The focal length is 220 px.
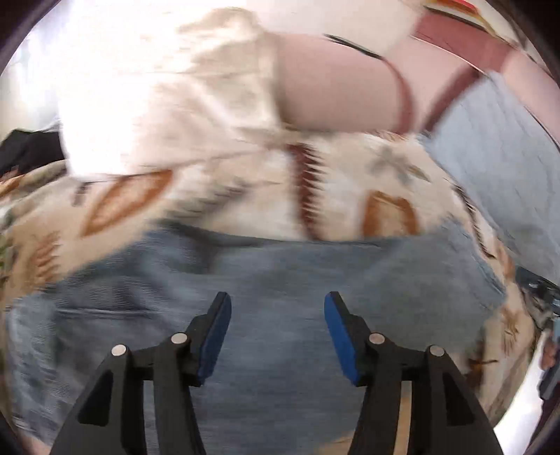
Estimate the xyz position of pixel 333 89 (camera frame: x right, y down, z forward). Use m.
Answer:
(0.117, -0.307, 0.348)

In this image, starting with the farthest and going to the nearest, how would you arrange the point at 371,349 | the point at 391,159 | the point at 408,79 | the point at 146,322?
the point at 408,79 > the point at 391,159 > the point at 146,322 > the point at 371,349

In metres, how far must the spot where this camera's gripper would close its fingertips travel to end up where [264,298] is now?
0.058

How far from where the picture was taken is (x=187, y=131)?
0.250 m

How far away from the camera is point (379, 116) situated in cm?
41.3

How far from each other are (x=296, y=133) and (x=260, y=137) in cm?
11.4

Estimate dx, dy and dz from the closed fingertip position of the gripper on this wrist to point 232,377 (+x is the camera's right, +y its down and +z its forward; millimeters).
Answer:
(-33, 71, 12)

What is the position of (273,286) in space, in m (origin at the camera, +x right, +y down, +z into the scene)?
(-0.002, 0.040, 0.192)

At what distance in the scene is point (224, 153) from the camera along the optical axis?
29.7cm

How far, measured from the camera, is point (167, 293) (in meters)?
0.172

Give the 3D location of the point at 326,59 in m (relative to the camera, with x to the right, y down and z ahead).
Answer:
(0.105, -0.376, 0.318)

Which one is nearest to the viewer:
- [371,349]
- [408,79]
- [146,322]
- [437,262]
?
[371,349]

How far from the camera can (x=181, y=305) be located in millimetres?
172

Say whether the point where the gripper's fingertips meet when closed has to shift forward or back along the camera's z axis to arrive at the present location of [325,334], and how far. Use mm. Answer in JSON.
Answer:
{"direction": "forward", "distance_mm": 36}

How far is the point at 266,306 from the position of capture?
0.182 metres

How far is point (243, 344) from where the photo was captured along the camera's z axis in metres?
0.160

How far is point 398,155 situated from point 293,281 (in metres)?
0.387

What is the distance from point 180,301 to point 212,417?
0.104 m

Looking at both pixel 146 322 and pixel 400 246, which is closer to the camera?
pixel 146 322

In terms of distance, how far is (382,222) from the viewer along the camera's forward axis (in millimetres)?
265

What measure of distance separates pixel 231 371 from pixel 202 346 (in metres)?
0.097

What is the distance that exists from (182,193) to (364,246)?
23.2cm

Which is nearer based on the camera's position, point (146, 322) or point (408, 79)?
point (146, 322)

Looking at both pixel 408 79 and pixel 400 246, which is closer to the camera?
pixel 400 246

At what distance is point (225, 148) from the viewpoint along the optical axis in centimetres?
29.2

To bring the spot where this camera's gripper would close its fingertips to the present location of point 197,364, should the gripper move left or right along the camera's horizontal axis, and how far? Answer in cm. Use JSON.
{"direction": "left", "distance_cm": 2.8}

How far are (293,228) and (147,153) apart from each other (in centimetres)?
22.3
